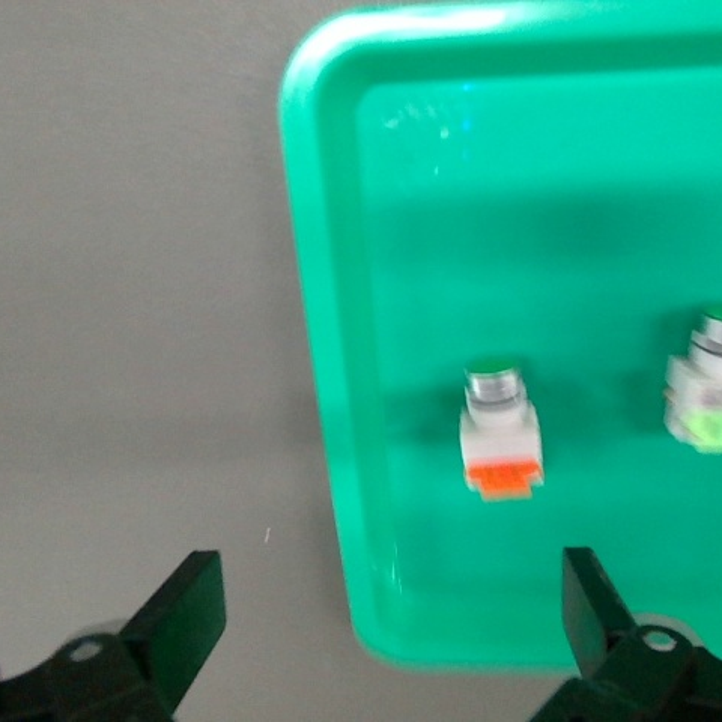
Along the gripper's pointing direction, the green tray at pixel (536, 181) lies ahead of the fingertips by 3.9 in.
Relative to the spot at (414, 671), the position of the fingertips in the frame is higher.
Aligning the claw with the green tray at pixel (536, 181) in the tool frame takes 2.2 in to the right and 5.3 in up.
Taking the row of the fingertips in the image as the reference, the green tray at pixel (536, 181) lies above it.
